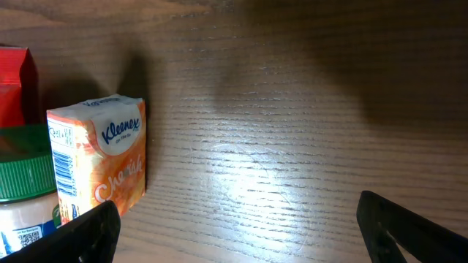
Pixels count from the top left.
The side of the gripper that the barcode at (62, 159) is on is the left.
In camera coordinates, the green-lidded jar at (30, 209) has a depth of 0.132 m.
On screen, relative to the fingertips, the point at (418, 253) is lower.
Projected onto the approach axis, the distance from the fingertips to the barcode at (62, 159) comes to 0.029 m.
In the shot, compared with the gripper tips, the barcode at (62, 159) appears higher.
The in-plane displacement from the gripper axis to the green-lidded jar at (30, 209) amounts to 0.113 m left and 0.024 m down.
